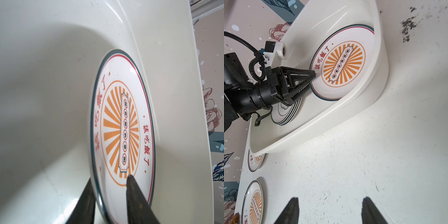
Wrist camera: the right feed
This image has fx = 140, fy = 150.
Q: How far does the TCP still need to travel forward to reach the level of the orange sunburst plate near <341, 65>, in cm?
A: 29.8 cm
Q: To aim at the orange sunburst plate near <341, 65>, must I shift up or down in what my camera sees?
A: up
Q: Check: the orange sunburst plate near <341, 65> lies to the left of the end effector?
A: no
